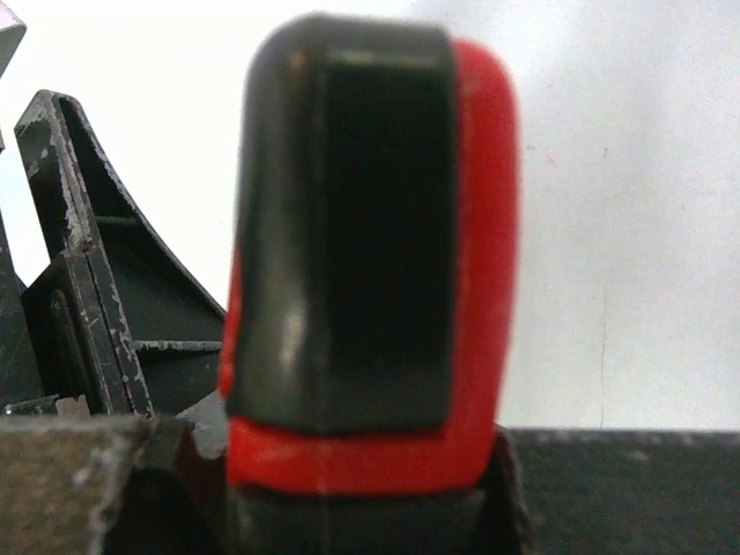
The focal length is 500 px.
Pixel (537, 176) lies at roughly 0.363 meters from the camera.
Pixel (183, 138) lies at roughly 0.395 meters from the camera.
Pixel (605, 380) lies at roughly 0.299 meters from the camera.
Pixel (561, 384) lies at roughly 0.299 meters from the camera.
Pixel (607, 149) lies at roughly 0.369 meters from the camera.
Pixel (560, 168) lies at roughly 0.364 meters from the camera.
